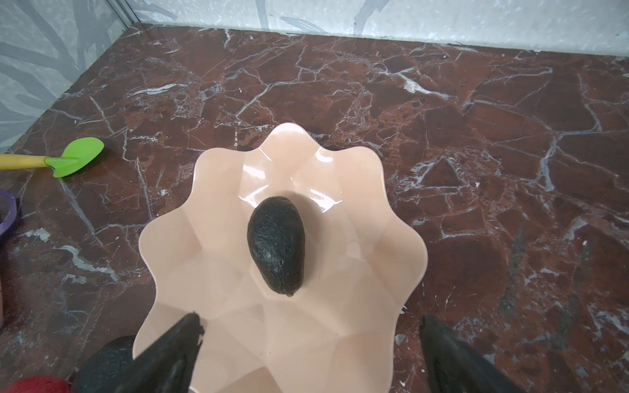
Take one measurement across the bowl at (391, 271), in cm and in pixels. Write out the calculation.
True span ≈ 25.0 cm
Edges: (139, 252), (426, 268)
Span in the image = sqrt((426 - 139)^2 + (268 - 252)^2) = 287 px
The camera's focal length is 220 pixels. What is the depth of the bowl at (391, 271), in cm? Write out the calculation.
Depth = focal length * true span / span in the image = 220 * 25.0 / 287 = 19.2 cm
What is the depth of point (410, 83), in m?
0.338
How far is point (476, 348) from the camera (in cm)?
19.8
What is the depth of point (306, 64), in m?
0.391
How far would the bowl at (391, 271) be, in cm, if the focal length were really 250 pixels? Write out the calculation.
Depth = focal length * true span / span in the image = 250 * 25.0 / 287 = 21.8 cm
